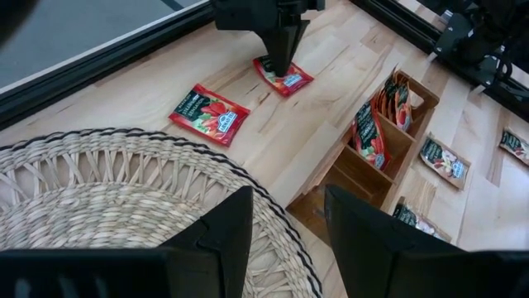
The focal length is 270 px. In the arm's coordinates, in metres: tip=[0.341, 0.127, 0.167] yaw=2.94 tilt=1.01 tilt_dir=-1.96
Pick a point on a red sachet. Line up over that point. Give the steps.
Red sachet: pixel (207, 114)
Spot straight below the gripper: (225, 276)
Offset right in the image: about -0.041 m
Offset up in the image: about 0.169 m
Image right, in the arm's axes = (cos(yaw), sin(yaw)) = (cos(2.94), sin(2.94)) = (-0.980, 0.200)
Image up, in the arm's axes = (-sin(yaw), cos(yaw)) = (-0.200, -0.980)
Move = offset right * image right + offset up * image up = -0.041 * (-0.980, 0.200) + 0.169 * (-0.200, -0.980) = (0.006, -0.174) m
Target = tip + move = (0.341, 0.127) + (0.006, -0.174) = (0.347, -0.047) m
Distance to move = sqrt(0.006^2 + (-0.174)^2) = 0.174 m
Lined up to begin with (within 0.02 m)? 0.174 >= 0.02, so no
